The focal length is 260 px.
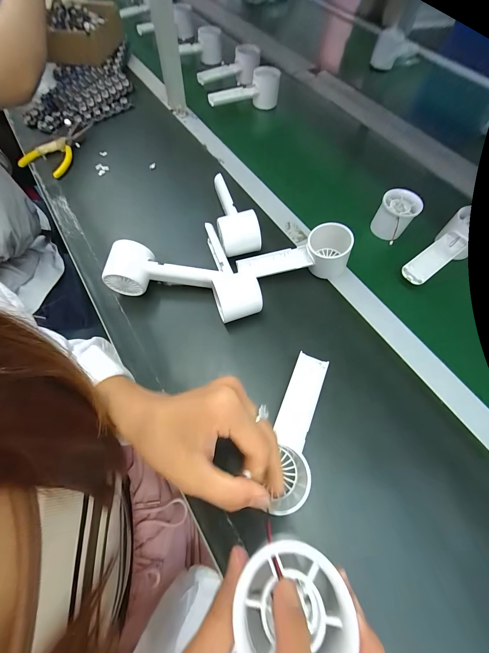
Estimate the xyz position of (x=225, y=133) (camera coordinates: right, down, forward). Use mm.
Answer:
(-47, -467, 639)

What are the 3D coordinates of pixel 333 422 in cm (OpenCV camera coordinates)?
(10.6, 11.3, 31.4)

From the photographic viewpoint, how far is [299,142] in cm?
71.0

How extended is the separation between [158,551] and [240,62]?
2.913 feet

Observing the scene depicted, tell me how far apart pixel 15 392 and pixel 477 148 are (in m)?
0.837

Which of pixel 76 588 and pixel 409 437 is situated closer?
pixel 76 588

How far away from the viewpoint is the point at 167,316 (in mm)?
387

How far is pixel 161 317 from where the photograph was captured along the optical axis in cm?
38.7

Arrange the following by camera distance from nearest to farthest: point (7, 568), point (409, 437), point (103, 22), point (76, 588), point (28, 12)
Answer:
1. point (7, 568)
2. point (76, 588)
3. point (409, 437)
4. point (28, 12)
5. point (103, 22)

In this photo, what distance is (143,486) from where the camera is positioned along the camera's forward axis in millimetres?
339

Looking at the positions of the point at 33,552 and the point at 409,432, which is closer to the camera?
the point at 33,552

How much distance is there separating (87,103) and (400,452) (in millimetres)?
816

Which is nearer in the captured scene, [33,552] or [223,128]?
[33,552]

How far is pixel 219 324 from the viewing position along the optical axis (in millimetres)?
392

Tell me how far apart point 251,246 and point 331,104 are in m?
0.501

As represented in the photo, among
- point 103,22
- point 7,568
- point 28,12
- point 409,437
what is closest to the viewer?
point 7,568

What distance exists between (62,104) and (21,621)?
29.78 inches

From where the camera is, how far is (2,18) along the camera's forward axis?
0.489 m

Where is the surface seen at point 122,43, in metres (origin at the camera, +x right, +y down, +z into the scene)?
(-0.285, -0.662, 0.619)

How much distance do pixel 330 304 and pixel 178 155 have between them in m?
0.405

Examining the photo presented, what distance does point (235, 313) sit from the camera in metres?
0.339

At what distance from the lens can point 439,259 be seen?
14.42 inches

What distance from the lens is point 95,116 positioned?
0.547m
